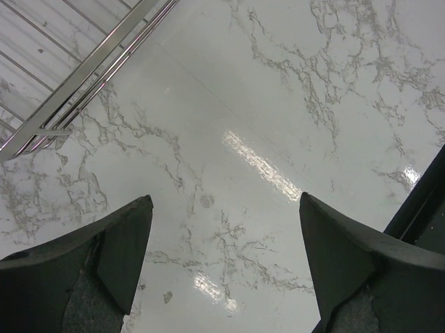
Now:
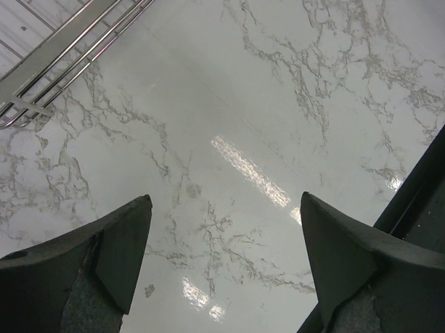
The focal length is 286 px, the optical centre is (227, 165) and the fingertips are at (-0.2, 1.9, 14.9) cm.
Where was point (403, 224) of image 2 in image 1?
[415, 227]
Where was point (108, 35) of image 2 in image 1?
[123, 56]
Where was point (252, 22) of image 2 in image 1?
[260, 31]
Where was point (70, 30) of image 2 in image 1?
[94, 59]
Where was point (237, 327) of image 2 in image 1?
[252, 330]
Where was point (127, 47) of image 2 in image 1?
[139, 64]
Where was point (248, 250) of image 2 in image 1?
[262, 256]
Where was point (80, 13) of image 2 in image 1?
[104, 43]
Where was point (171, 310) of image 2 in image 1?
[189, 315]
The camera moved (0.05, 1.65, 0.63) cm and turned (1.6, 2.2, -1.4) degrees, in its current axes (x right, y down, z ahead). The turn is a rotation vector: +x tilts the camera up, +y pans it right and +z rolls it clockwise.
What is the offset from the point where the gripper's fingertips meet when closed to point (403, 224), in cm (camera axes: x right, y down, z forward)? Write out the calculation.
In image 1: (415, 227)
Lens distortion: small
With the camera's turn undone = (415, 227) rotated by (-1.6, -2.2, 1.4) degrees = (399, 238)
Disparity in y = 238 - 224 = 14 px
Pixels from centre = 238 - 165 = 73 px
Depth = (focal length * move down - pixels from centre * move ahead) / disparity = (286 * 1.65 - 73 * 0.63) / 14 = (471.9 - 45.99) / 14 = 425.91 / 14 = 30.4 cm
Right of the camera ≈ 18.9 cm
Down from the camera ≈ 6.4 cm
Offset = (right, down, depth) - fingertips = (18.9, 6.4, 30.4) - (-0.2, 1.9, 14.9) = (19.1, 4.5, 15.5) cm
Between the fingers? no
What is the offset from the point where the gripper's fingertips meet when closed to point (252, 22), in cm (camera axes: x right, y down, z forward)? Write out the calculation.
In image 1: (260, 31)
Lens distortion: small
With the camera's turn undone = (260, 31) rotated by (-1.6, -2.2, 1.4) degrees = (252, 42)
Disparity in y = 42 - 22 = 20 px
Pixels from centre = 42 - 165 = -123 px
Depth = (focal length * move down - pixels from centre * move ahead) / disparity = (286 * 1.65 - (-123) * 0.63) / 20 = (471.9 - (-77.49)) / 20 = 549.39 / 20 = 27.5 cm
Right of the camera ≈ 2.4 cm
Down from the camera ≈ -14.0 cm
Offset = (right, down, depth) - fingertips = (2.4, -14.0, 27.5) - (-0.2, 1.9, 14.9) = (2.6, -15.9, 12.6) cm
Between the fingers? no
